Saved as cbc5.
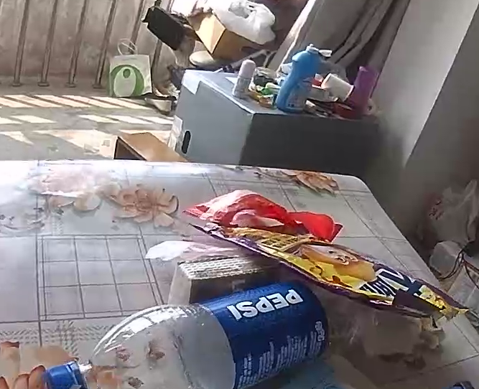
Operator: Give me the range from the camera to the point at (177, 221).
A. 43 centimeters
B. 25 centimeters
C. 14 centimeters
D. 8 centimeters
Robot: A
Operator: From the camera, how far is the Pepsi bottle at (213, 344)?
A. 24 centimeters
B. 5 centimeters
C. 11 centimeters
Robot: A
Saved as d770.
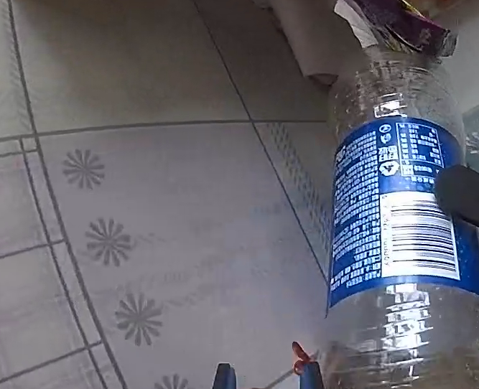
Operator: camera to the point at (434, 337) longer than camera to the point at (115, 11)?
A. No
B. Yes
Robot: A
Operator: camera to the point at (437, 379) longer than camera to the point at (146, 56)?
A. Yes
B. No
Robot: B
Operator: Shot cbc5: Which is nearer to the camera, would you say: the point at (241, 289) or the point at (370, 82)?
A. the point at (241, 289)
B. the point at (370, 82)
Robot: A
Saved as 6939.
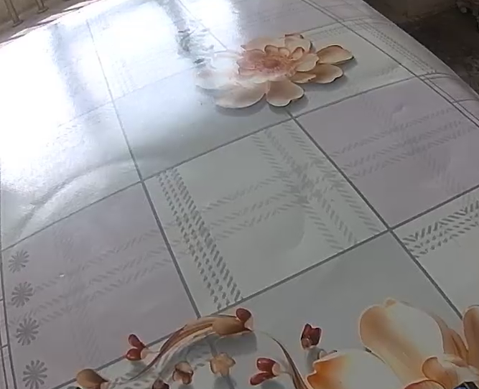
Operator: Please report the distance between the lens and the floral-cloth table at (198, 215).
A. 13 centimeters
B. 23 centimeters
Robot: B
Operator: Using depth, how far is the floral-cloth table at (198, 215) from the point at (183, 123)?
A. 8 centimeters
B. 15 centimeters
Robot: A
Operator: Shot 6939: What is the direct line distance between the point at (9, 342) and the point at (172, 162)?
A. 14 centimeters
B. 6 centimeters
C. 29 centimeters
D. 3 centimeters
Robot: A
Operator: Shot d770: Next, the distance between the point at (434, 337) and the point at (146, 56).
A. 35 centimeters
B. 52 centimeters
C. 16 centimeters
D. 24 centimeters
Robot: C
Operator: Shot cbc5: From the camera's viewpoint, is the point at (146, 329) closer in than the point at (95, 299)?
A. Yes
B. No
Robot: A
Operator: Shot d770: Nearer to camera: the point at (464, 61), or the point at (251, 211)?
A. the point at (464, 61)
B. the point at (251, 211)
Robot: B
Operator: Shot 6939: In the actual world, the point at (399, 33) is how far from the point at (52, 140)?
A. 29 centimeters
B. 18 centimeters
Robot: A
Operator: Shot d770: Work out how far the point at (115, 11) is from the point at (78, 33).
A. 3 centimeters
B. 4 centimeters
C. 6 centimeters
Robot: A
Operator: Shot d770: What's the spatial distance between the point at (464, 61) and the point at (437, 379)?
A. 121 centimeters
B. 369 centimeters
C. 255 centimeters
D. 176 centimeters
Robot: D
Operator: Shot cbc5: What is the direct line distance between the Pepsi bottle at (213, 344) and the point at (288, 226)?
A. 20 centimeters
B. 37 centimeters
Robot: A
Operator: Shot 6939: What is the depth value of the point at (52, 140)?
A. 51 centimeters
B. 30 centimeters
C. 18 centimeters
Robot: B
